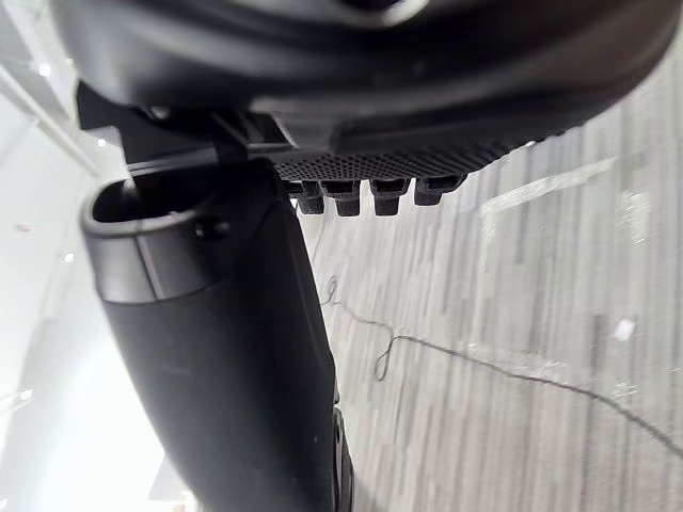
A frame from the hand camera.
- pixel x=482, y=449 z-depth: 35.2 in.
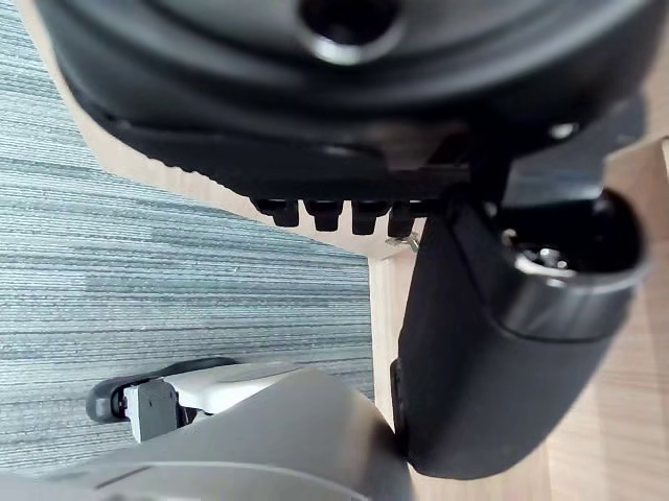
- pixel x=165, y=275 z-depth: 18.4 in.
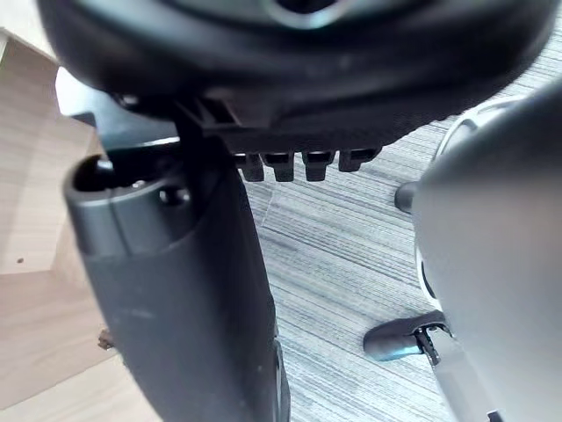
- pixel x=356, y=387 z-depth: 22.0 in.
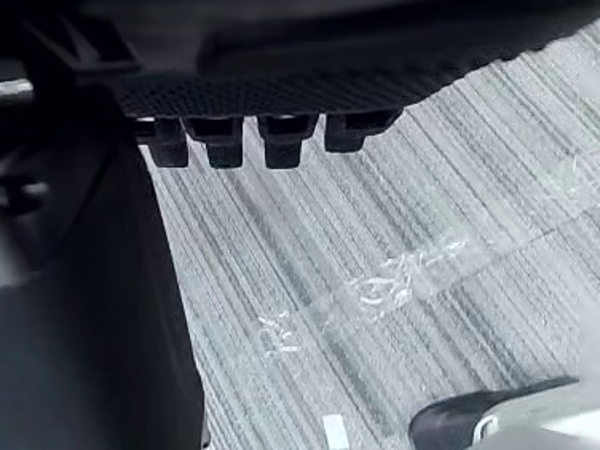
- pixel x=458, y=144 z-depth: 24.7 in.
